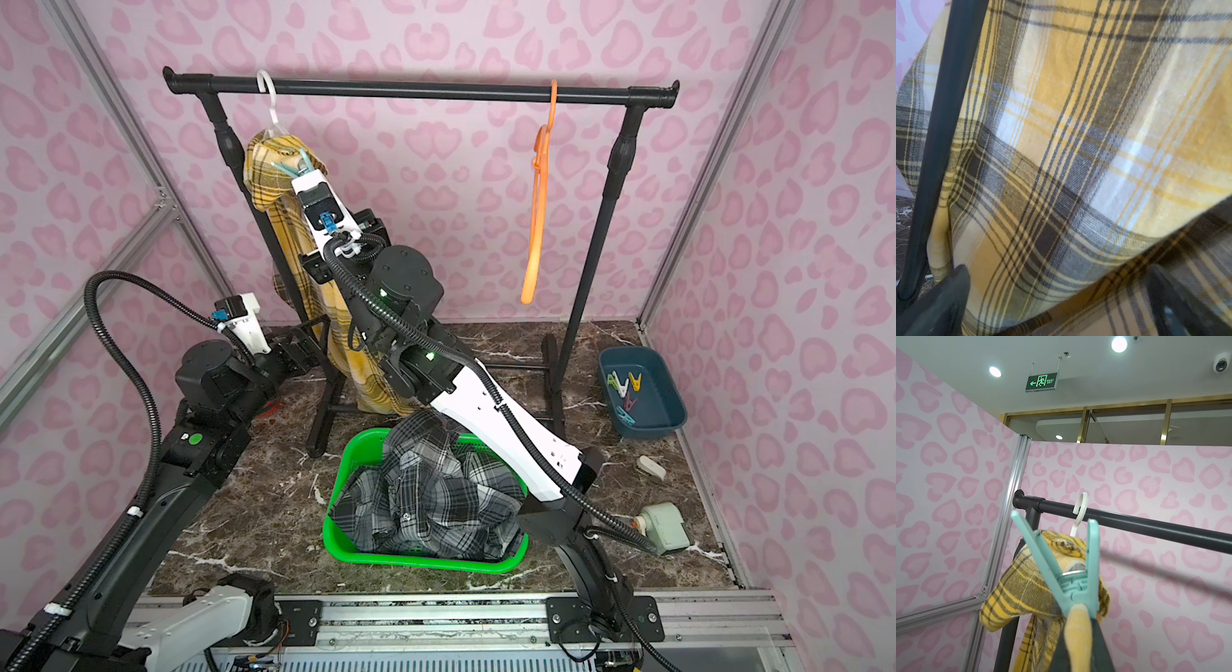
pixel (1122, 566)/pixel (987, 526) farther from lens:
Pixel (987, 526).
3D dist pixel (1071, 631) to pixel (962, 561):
612mm.
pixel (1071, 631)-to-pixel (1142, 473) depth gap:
447mm.
